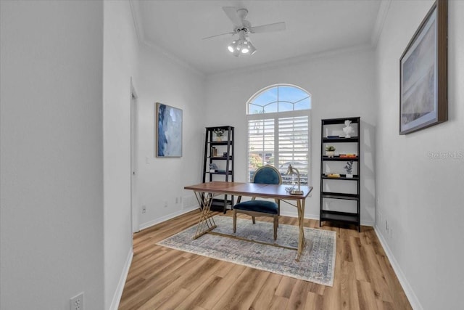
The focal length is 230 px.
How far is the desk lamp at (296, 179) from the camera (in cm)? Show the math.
Endpoints: (290, 164), (295, 194)
True size: about 36.1 cm
Apparent size = sqrt((295 - 290)^2 + (194 - 164)^2) = 30 px
Depth = focal length * true size / apparent size = 230 * 36.1 / 30 = 276.8 cm
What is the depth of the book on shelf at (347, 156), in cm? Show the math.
Endpoints: (339, 156), (357, 156)
True size: about 30.3 cm
Apparent size = 357 - 339 = 18 px
Depth = focal length * true size / apparent size = 230 * 30.3 / 18 = 387.2 cm
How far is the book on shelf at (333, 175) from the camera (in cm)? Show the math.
Endpoints: (325, 175), (340, 175)
True size: about 24.5 cm
Apparent size = 340 - 325 = 15 px
Depth = focal length * true size / apparent size = 230 * 24.5 / 15 = 375.7 cm
